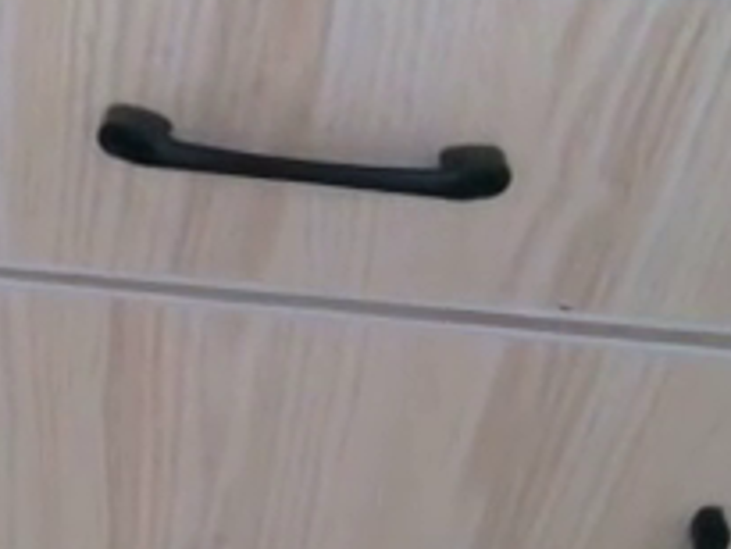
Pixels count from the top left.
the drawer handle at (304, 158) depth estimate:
0.379 m
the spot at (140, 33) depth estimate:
0.348 m
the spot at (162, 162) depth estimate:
0.358 m
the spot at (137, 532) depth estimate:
0.512 m
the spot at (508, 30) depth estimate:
0.354 m
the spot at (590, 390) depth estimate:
0.457 m
